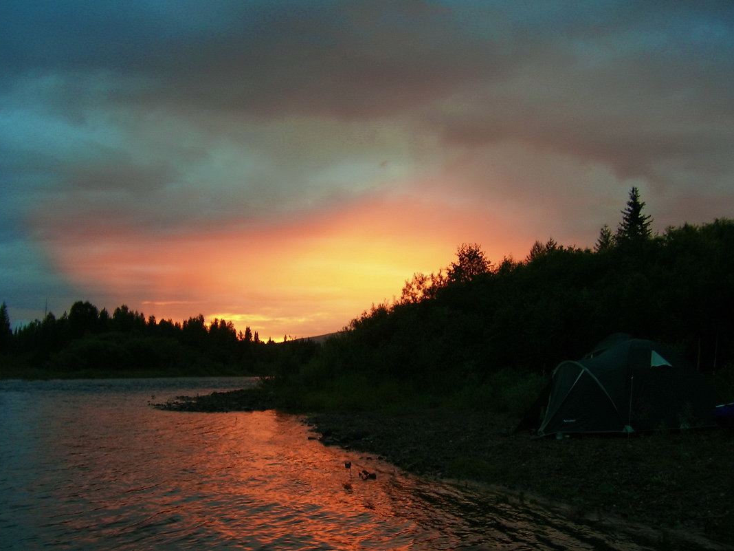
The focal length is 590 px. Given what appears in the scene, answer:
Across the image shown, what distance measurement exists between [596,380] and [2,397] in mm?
48878

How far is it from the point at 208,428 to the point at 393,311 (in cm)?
1778

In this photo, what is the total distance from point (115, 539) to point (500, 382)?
19.2m

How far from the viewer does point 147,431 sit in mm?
26280

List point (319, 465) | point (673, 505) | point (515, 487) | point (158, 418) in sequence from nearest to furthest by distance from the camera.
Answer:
1. point (673, 505)
2. point (515, 487)
3. point (319, 465)
4. point (158, 418)

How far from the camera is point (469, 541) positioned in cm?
1009

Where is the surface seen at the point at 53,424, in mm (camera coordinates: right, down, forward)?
(-15627, 7440, 29038)

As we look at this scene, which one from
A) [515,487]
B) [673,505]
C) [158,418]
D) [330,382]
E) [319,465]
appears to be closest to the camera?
[673,505]

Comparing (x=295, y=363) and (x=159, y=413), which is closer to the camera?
(x=159, y=413)

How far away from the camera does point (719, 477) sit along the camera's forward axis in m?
11.8

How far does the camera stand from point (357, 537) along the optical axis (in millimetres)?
10583

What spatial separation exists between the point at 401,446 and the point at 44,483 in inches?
409

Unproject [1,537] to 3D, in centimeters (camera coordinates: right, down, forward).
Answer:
(-689, 494, 1098)

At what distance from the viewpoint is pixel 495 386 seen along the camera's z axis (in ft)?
87.0

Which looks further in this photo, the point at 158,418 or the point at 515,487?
the point at 158,418

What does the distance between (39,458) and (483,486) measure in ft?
48.8

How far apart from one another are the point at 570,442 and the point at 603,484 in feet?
12.0

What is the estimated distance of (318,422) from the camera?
2745 centimetres

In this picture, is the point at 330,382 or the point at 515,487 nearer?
the point at 515,487

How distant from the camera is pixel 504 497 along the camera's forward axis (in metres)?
12.7

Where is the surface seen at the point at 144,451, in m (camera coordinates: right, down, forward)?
(-7.89, 6.25, 20.70)

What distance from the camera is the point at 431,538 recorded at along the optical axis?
10337mm

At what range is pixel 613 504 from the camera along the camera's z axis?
1140cm
